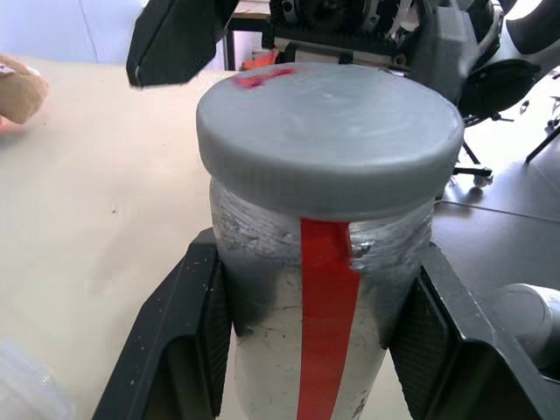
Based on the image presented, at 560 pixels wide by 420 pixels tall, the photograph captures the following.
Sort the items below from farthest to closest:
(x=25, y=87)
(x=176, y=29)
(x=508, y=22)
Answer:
1. (x=25, y=87)
2. (x=508, y=22)
3. (x=176, y=29)

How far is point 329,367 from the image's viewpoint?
0.243ft

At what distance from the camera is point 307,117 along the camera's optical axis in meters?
0.06

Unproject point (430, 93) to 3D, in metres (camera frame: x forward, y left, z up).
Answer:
(0.070, -0.031, 0.024)

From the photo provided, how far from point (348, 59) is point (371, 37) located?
12 millimetres

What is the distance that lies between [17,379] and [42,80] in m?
0.36

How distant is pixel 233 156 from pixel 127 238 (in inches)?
10.13

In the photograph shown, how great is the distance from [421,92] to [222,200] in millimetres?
46

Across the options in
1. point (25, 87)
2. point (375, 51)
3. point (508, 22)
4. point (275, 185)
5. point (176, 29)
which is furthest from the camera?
point (25, 87)

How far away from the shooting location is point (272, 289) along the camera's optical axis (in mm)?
64

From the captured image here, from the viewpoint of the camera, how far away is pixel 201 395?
66 mm

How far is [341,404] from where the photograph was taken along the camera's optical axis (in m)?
0.08

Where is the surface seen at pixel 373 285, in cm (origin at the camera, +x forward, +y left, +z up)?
(6.1, -1.7, -1.3)

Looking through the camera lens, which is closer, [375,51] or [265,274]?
[265,274]

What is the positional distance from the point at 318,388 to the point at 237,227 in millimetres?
44

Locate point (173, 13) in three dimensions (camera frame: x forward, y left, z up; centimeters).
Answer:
(9.0, 2.8, 5.2)

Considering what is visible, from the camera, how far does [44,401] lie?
181 mm

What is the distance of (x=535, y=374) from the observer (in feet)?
0.18

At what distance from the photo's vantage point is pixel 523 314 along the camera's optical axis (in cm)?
33.6

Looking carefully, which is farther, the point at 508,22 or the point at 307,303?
the point at 508,22

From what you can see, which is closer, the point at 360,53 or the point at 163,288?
the point at 163,288

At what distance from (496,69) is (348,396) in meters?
0.31

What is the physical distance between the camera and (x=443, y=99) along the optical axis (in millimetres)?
68
